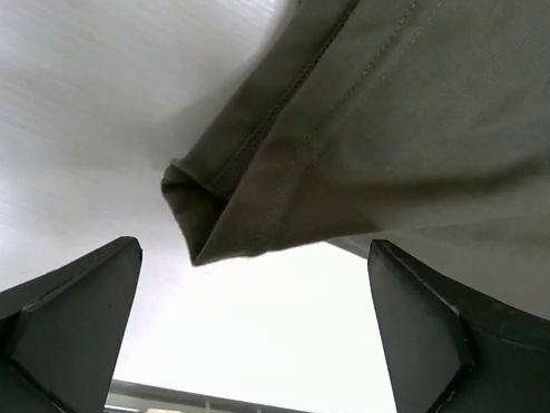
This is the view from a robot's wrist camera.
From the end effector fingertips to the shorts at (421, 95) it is 0.081 m.
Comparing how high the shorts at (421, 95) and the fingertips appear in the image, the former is higher.
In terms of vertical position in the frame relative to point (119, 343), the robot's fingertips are further up.
